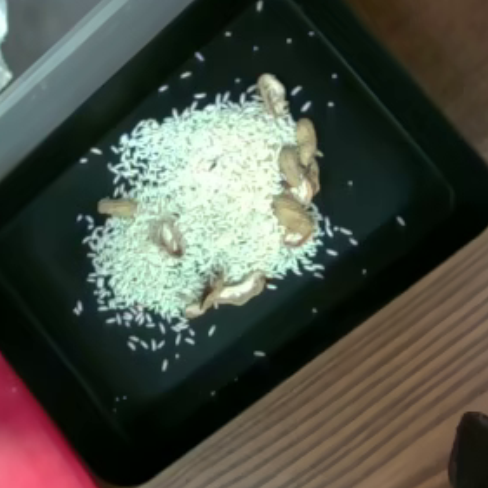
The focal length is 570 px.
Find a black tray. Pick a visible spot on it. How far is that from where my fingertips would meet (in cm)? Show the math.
Where the fingertips would meet: pixel (179, 438), depth ≈ 9.5 cm
Black tray: pixel (407, 183), depth ≈ 31.6 cm
Ahead = object depth - fingertip depth = 31.6 - 9.5 = 22.1 cm
Right of the fingertips ≈ 12.8 cm
Down from the fingertips ≈ -6.2 cm
Straight-line distance = √(ahead² + right² + down²) = √(22.1² + 12.8² + (-6.2)²) = 26.3 cm
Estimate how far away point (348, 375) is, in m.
0.332
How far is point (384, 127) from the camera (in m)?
0.317
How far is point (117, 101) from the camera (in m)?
0.328
